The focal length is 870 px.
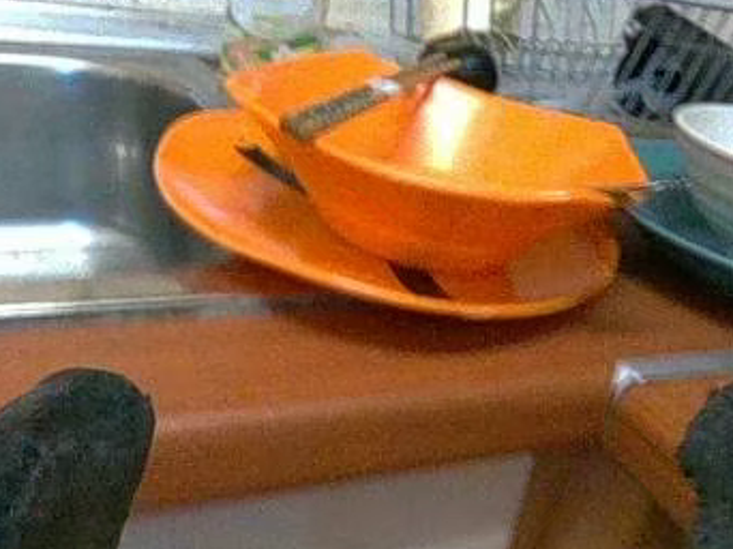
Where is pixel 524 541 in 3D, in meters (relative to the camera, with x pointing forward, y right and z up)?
(0.392, 0.072, -0.123)

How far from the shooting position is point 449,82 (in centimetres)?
47.1

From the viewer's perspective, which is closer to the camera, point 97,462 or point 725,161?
point 97,462

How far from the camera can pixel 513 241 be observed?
33.8 cm

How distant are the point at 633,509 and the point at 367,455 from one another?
0.123 meters

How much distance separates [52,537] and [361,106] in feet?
0.999

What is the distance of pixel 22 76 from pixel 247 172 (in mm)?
292

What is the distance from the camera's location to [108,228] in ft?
2.211

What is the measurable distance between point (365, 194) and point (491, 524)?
0.158 metres

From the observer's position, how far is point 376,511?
1.116 feet

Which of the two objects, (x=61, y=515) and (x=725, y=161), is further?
(x=725, y=161)

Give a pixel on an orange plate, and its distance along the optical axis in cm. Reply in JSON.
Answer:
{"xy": [215, 187], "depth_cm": 40.3}

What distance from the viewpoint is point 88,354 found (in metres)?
0.294

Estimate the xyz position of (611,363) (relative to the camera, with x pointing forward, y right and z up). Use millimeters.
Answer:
(346, 98, -36)

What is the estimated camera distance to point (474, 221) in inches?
12.69

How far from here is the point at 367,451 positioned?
0.297m

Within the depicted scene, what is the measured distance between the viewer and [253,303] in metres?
0.338

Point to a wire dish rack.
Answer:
(622, 31)

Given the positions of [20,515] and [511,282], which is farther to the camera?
[511,282]

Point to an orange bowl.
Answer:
[429,157]
